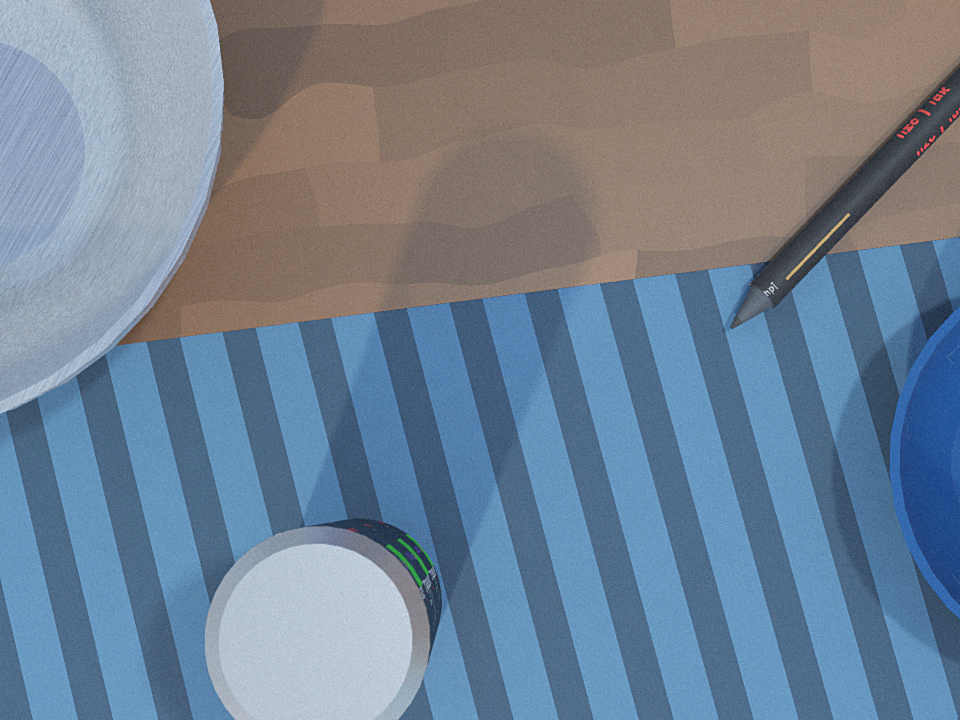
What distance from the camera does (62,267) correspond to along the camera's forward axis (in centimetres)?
47.8

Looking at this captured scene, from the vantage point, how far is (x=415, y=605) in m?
0.346

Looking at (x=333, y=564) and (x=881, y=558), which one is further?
(x=881, y=558)

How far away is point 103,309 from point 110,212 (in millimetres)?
40

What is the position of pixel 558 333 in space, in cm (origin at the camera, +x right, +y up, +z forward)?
(2.6, 0.9, 48.5)

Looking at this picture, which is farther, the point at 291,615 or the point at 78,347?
the point at 78,347

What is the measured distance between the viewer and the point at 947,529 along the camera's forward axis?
469 millimetres

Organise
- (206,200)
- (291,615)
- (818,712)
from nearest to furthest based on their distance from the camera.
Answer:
(291,615) → (206,200) → (818,712)

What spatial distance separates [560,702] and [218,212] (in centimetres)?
19.5

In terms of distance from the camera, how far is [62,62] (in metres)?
0.486

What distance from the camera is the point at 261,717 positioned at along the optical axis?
0.341 meters

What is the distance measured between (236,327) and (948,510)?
237 millimetres

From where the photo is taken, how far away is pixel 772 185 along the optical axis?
48.9 cm

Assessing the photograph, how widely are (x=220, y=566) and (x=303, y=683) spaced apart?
5.60 inches

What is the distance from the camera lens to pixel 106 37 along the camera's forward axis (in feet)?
1.572

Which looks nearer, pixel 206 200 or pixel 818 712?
pixel 206 200

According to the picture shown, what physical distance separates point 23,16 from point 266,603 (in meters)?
0.243

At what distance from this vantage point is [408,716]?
47.3cm

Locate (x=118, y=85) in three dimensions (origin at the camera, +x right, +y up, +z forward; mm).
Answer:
(-118, 90, 481)

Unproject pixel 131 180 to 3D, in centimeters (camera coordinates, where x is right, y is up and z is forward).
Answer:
(-11.3, 5.8, 47.7)

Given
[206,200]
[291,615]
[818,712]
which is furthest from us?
[818,712]

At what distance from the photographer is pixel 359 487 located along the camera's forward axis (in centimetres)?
48.0

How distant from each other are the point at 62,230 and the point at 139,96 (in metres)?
0.051
